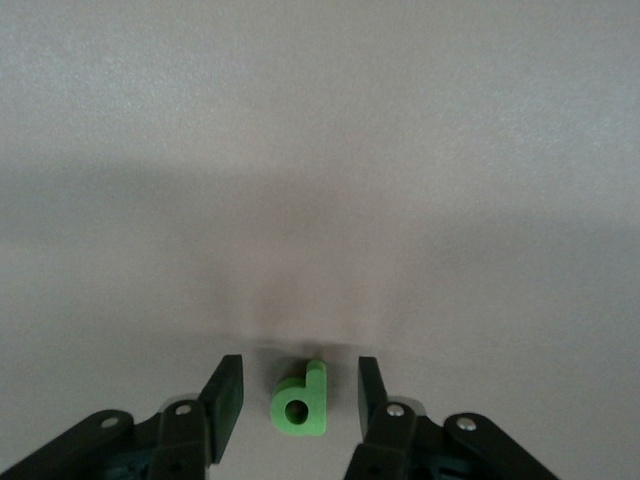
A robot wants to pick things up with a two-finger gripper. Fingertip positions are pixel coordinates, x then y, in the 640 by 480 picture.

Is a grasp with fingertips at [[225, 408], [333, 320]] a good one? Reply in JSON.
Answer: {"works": false, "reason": "slips"}

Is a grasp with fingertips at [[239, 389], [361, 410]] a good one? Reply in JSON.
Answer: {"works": true}

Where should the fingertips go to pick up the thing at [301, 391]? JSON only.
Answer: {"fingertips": [[247, 393], [352, 395]]}

